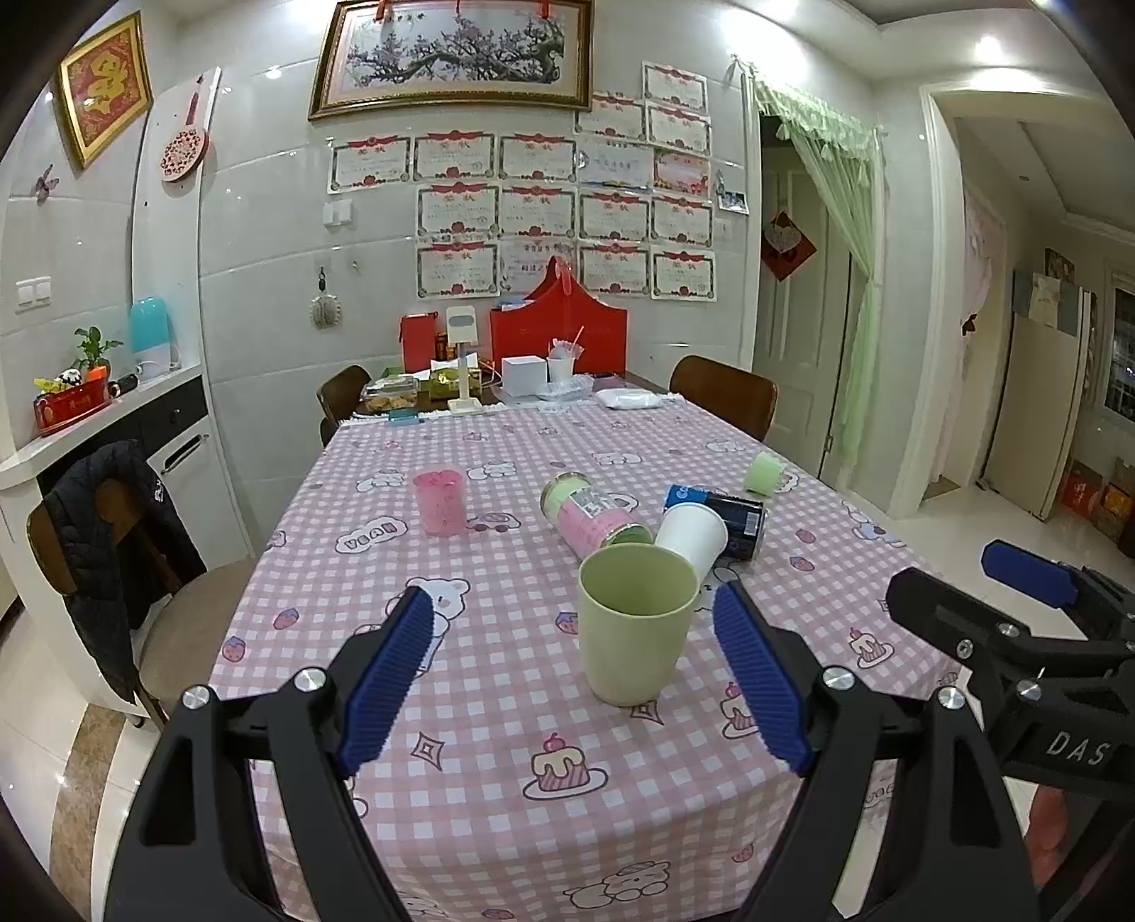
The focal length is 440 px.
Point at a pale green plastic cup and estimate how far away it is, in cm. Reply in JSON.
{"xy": [636, 590], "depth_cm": 31.7}
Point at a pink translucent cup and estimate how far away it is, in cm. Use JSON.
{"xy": [439, 491], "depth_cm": 46.8}
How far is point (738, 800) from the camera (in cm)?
21.7
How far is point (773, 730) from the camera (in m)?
0.07
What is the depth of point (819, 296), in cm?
202.1
